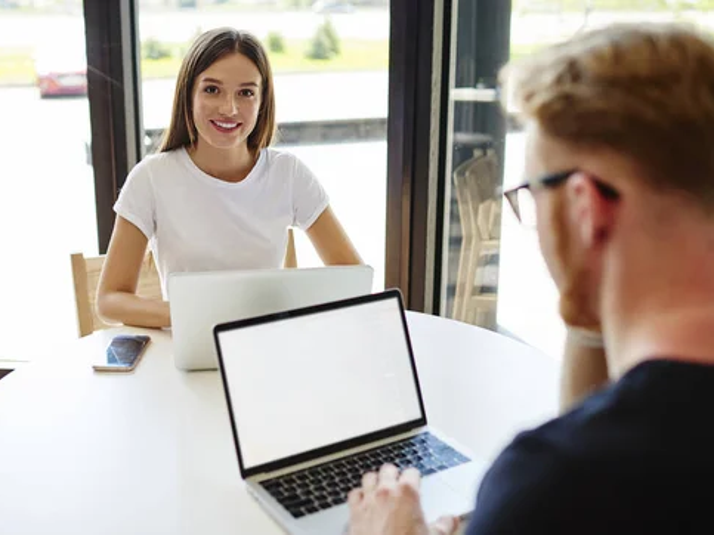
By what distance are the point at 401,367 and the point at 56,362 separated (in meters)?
0.74

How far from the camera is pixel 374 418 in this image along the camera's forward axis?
1398 millimetres

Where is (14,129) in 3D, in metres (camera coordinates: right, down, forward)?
(-1.21, -0.49, 3.03)

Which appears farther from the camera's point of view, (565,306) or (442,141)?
(442,141)

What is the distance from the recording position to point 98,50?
8.92 ft

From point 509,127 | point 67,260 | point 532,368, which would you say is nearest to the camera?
point 532,368

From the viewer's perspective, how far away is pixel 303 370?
1367 millimetres

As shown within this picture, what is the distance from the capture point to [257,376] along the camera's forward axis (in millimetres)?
1328

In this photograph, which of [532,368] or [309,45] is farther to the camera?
[309,45]

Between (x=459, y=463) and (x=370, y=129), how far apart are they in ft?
6.00

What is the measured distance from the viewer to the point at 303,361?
1.37 m

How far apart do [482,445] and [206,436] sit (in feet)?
1.50

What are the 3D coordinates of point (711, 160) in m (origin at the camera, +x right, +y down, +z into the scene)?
(0.32, -0.10, 0.80)

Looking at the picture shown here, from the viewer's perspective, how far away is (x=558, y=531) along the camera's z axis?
71 cm

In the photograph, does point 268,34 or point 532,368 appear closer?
point 532,368

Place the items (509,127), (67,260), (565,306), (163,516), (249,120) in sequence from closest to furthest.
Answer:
1. (565,306)
2. (163,516)
3. (249,120)
4. (509,127)
5. (67,260)

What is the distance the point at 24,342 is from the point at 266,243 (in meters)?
1.55

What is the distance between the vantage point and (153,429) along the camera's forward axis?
4.80 ft

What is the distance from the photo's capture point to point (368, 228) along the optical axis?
321cm

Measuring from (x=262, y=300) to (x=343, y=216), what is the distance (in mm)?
1663

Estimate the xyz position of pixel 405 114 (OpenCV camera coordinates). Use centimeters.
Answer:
(15, -49, 277)

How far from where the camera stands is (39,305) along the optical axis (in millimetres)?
3318

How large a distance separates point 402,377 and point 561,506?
0.74 meters
